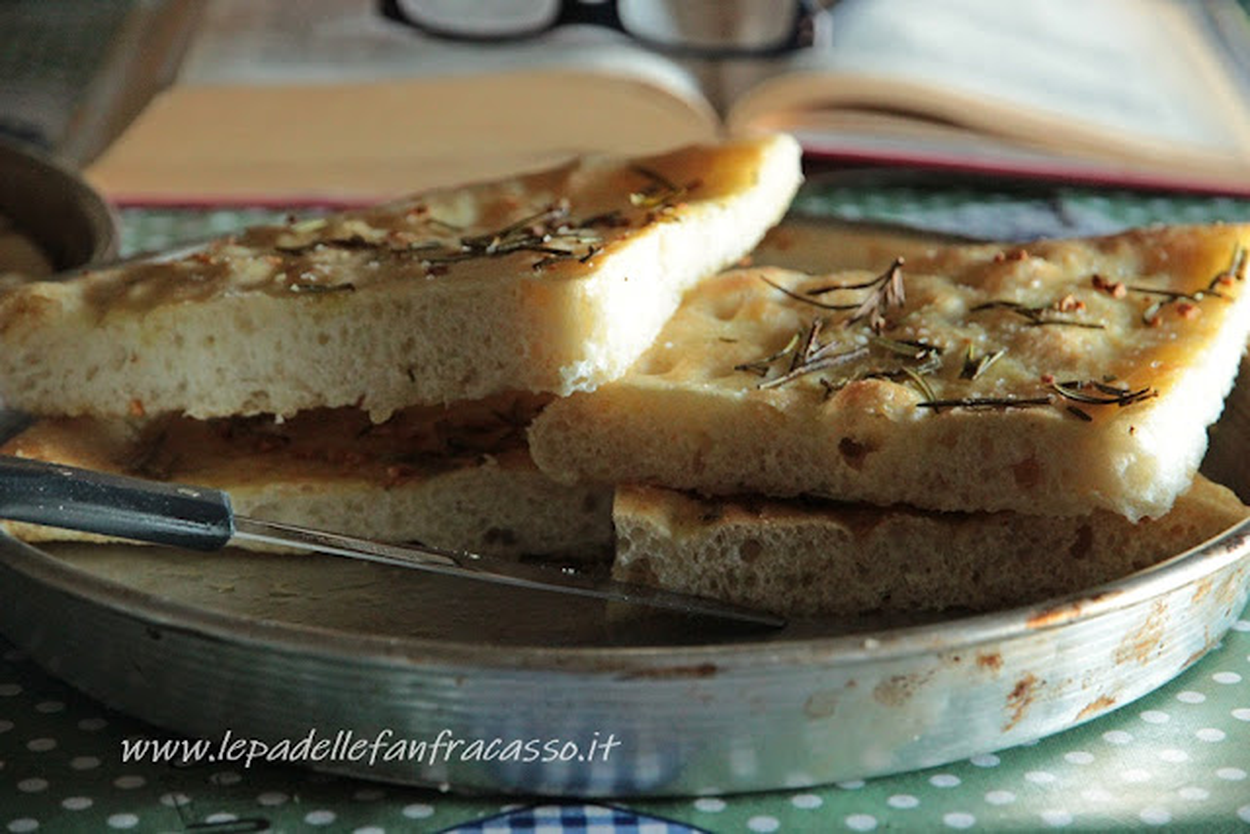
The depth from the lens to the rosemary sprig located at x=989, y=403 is 37.9 centimeters.
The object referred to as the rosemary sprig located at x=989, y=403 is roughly 2.2 centimeters long.
